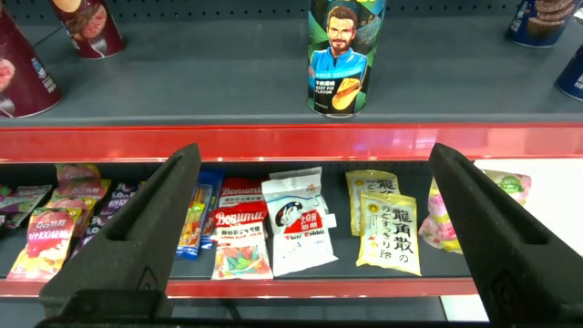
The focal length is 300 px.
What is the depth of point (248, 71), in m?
0.401
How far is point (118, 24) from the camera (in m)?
0.529
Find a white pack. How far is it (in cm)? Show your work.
Pixel: (302, 245)
Opposite edges: (286, 178), (305, 268)
Span in pixels = √((305 − 286)² + (268 − 178)²) = 92 px
Real span ≈ 20.9 cm
Depth = focal length × real span / span in pixels = 300 × 20.9 / 92 = 68.2 cm
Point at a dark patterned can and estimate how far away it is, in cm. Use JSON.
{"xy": [543, 16], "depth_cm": 41.6}
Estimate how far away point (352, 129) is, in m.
0.313
